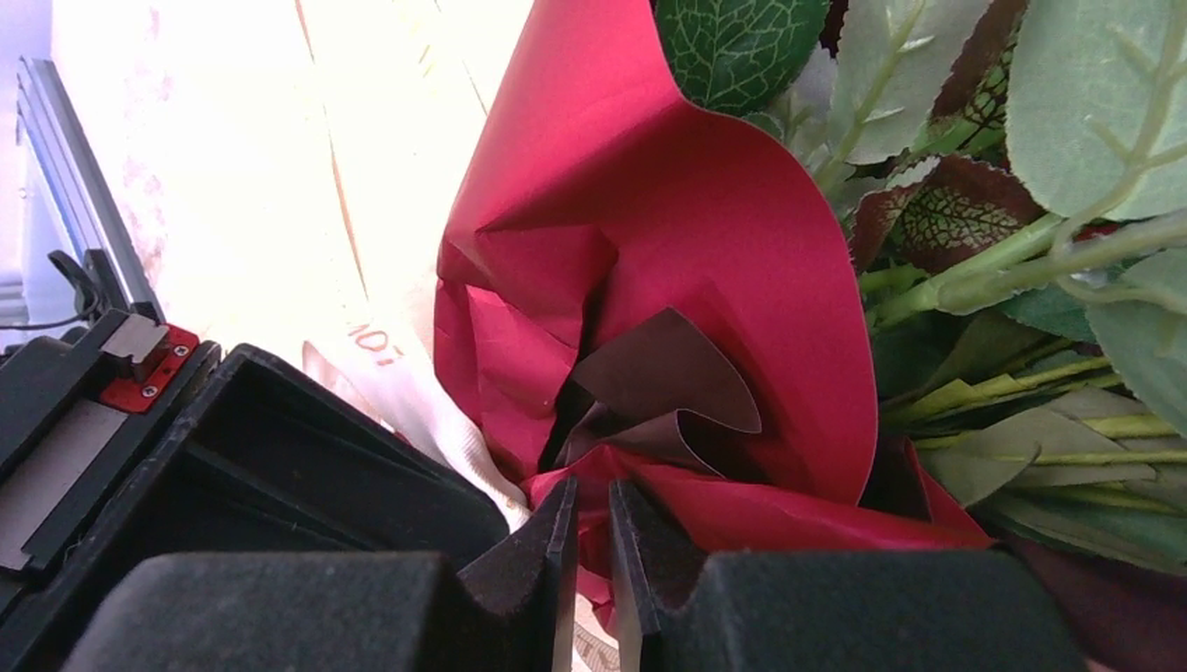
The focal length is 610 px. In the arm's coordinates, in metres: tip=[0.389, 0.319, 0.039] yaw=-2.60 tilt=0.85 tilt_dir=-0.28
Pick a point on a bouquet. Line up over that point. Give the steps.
Bouquet: pixel (813, 262)
Where the gripper would land: (654, 461)
Offset right in the image: about 0.058 m
Offset up in the image: about 0.055 m
Image right, in the arm's axes = (cos(yaw), sin(yaw)) = (cos(-2.60), sin(-2.60)) = (-0.857, -0.516)
Image up, in the arm's axes = (-sin(yaw), cos(yaw)) = (0.516, -0.857)
Move = offset right * image right + offset up * image up = 0.058 * (-0.857, -0.516) + 0.055 * (0.516, -0.857) = (-0.021, -0.077) m
New position = tip + move = (0.389, 0.319) + (-0.021, -0.077) = (0.368, 0.242) m
Length of the move = sqrt((-0.021)^2 + (-0.077)^2) = 0.080 m
Lined up before moving (within 0.02 m)? 0.080 >= 0.02, so no
